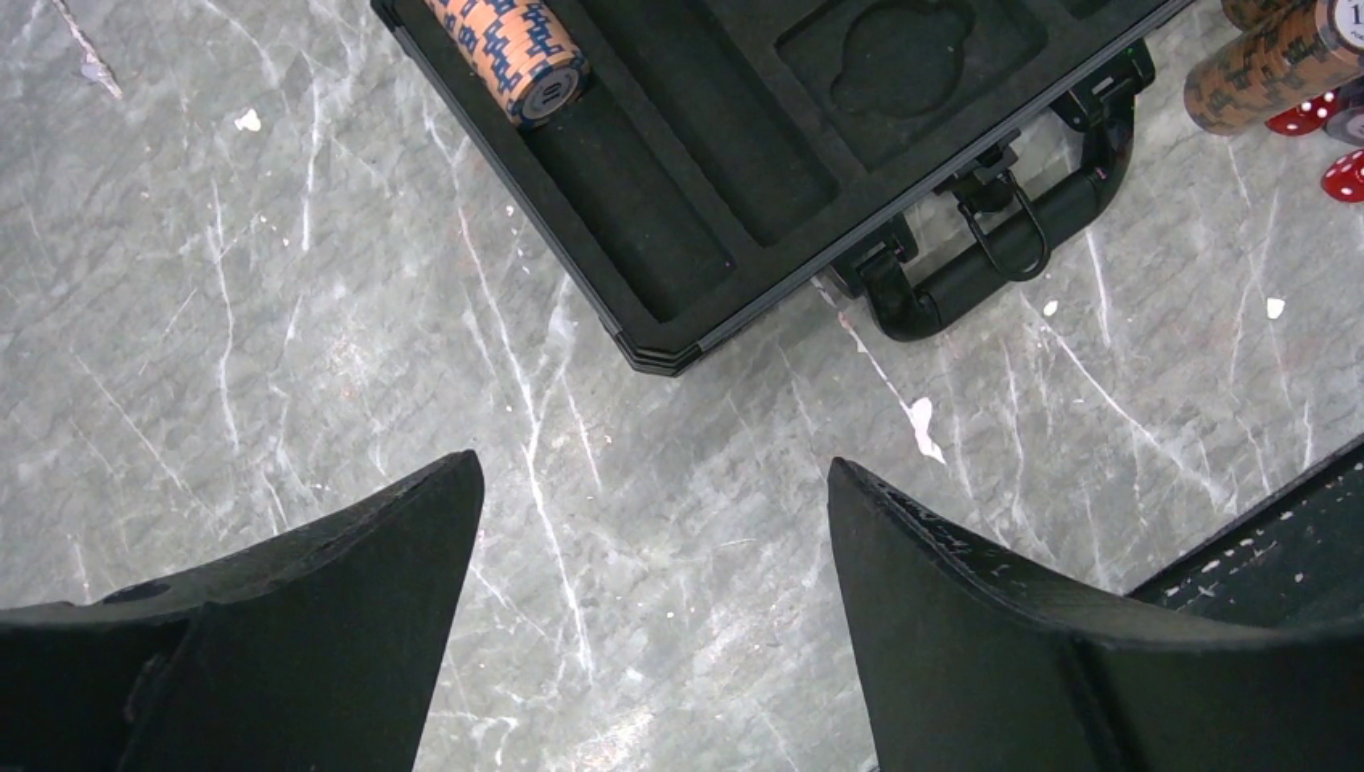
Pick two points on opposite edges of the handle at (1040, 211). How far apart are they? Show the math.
Real size ≈ 13.7 cm
Edge pixels: (878, 324), (1131, 149)
Size in the image = √((1131 - 878)² + (324 - 149)²) = 308 px
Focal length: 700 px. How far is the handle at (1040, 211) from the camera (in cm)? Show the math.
Depth = focal length · real size / size in the image = 700 · 13.7 / 308 = 31.1 cm
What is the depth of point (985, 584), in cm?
8.0
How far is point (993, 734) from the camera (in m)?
0.070
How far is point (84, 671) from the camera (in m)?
0.051
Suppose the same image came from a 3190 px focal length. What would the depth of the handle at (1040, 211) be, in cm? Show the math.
Depth = focal length · real size / size in the image = 3190 · 13.7 / 308 = 141.9 cm
